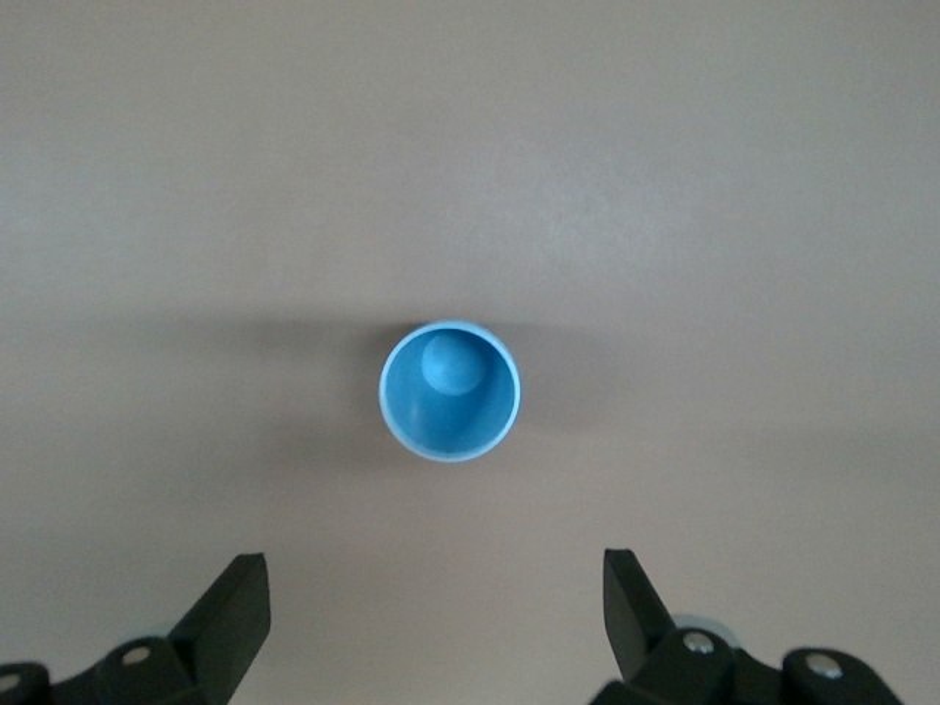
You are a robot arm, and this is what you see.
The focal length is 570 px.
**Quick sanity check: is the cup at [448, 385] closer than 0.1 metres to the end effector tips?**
No

